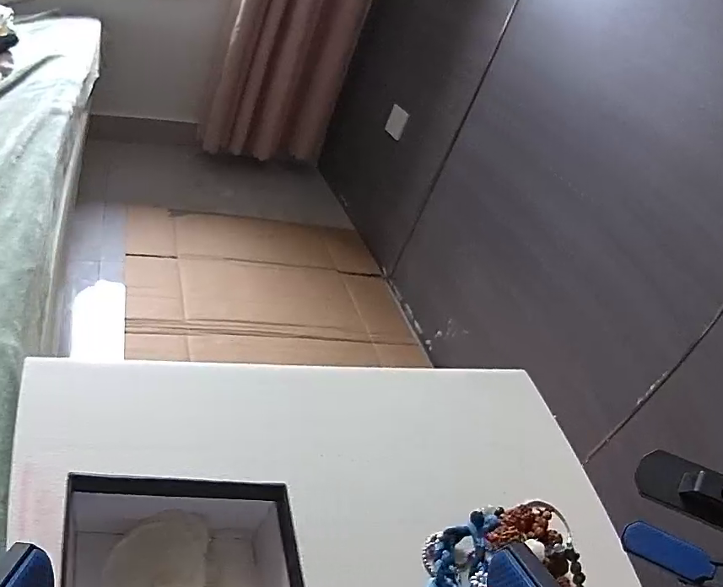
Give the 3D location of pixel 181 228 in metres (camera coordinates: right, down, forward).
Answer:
(-0.456, -0.180, 1.287)

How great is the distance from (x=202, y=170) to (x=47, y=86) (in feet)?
2.90

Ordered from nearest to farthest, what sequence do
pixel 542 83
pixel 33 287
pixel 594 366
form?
pixel 33 287 → pixel 594 366 → pixel 542 83

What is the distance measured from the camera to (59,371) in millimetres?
293

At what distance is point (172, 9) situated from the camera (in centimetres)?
138.1

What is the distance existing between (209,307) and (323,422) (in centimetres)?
78.9

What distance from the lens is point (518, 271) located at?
0.99m

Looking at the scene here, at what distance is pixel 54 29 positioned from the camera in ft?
3.39

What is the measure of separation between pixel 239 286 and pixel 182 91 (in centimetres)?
83.7

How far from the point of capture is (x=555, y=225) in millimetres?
917

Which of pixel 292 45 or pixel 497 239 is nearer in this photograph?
pixel 497 239

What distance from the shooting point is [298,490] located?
297mm

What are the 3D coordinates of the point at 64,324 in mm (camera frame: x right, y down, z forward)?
(-568, 42, 887)

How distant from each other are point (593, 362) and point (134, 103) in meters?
1.53

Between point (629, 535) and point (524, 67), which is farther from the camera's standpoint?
point (524, 67)

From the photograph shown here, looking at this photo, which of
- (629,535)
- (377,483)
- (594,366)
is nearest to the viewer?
(629,535)

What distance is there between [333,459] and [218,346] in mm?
715

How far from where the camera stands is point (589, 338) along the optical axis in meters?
0.82

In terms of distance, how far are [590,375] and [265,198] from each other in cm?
109.3

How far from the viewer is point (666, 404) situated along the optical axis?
26.48 inches

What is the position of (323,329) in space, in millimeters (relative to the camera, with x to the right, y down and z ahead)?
(-84, 80, 1156)

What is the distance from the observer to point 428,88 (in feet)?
4.26

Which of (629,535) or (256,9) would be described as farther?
(256,9)
